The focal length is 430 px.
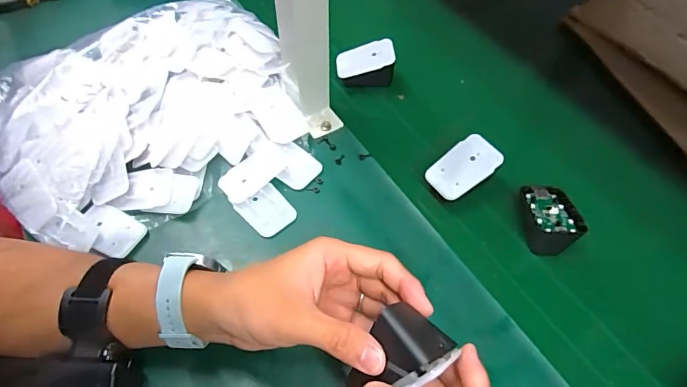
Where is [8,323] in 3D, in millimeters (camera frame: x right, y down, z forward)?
(-267, 103, 322)

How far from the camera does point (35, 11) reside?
2.082ft

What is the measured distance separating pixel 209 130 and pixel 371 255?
269mm

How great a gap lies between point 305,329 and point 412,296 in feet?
0.232

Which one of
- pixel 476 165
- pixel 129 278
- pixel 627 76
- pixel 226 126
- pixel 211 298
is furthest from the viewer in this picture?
pixel 627 76

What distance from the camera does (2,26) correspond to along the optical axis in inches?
24.71

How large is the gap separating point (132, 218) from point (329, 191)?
0.197 m

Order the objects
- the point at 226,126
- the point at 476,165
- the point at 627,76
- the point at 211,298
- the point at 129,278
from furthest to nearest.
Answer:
the point at 627,76 > the point at 226,126 > the point at 476,165 > the point at 129,278 > the point at 211,298

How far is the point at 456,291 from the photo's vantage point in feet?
1.252

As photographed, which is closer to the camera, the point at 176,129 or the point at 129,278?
the point at 129,278

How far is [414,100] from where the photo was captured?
545 millimetres

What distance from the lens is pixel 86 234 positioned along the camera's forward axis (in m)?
0.400

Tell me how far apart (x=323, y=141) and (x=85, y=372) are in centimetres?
30.9

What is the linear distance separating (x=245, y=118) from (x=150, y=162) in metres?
0.112

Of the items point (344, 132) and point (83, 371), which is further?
point (344, 132)

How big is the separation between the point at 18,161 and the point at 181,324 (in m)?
0.286

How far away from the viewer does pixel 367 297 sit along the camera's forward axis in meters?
0.306

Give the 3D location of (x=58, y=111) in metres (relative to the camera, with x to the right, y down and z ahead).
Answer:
(-0.297, -0.085, 0.441)

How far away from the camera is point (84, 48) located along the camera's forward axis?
0.508 m

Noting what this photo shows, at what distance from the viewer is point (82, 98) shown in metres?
0.449

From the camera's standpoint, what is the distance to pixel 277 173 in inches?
17.49

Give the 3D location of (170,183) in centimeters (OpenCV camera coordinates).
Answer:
(-17.8, -0.9, 43.5)

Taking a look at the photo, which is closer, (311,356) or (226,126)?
(311,356)
